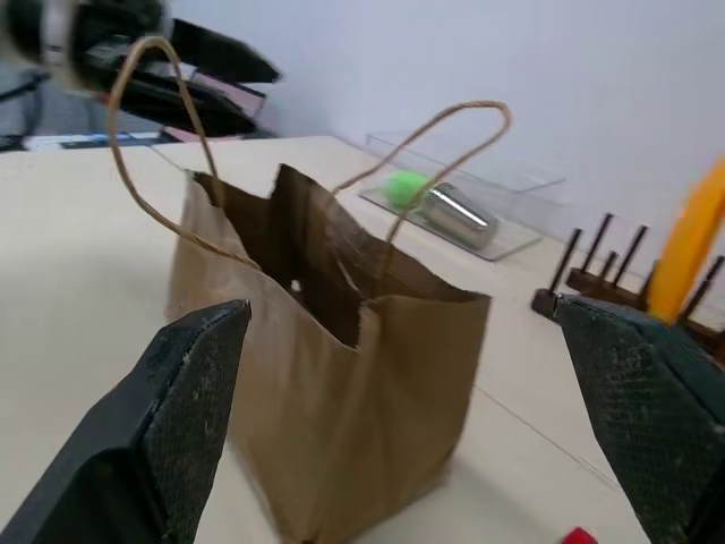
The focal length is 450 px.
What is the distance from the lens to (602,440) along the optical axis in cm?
8.3

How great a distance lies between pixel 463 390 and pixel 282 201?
0.17m

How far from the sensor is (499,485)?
275 millimetres

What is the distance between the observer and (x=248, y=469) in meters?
0.25

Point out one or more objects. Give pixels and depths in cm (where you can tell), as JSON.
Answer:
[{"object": "green ball", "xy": [402, 188], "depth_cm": 61.5}, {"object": "metal cup", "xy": [458, 217], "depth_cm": 57.9}, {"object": "clear tray", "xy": [512, 239]}, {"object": "brown paper bag", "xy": [329, 398], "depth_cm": 17.4}]

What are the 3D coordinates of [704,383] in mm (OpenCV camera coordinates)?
(50, 16, 63)

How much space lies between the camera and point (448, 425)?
9.33 inches

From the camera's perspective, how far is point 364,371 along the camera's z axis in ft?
0.54

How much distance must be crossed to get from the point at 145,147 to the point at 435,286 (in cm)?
58.8

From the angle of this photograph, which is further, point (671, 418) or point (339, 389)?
point (339, 389)

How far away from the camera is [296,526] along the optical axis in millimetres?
212

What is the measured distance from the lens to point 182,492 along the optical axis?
0.07 metres

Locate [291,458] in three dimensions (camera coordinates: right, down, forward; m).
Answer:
(-0.029, 0.085, 0.203)

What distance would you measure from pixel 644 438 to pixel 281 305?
0.14m

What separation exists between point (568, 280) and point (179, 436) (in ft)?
1.78

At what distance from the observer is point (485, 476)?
0.28 metres

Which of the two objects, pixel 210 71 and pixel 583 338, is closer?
pixel 583 338

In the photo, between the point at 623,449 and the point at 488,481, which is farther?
the point at 488,481
